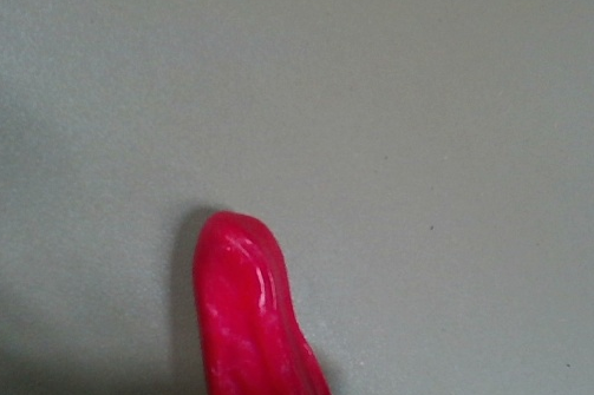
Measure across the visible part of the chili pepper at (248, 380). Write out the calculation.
Actual size ≈ 3.4 cm
Edge pixels: (208, 386), (322, 370)
Size in the image = √((322 - 208)² + (386 - 370)²) = 115 px
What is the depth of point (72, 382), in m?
0.13
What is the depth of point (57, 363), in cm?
12.6
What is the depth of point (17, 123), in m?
0.12
